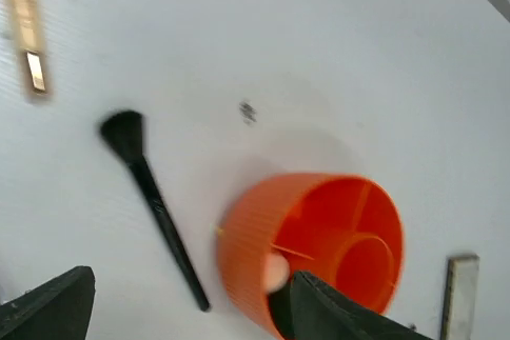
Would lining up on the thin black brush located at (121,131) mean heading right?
nope
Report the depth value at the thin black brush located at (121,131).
Maybe 12.3 inches.
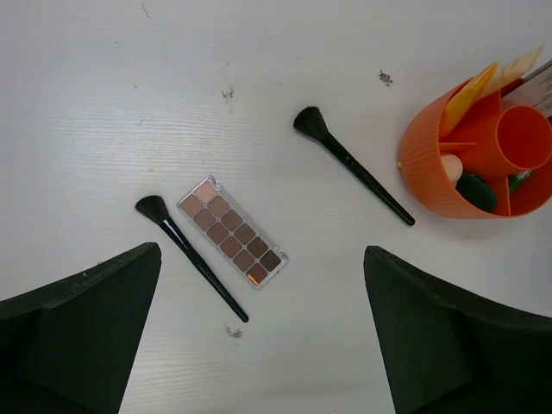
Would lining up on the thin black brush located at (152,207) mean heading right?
nope
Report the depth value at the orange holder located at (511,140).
Maybe 13.6 inches.
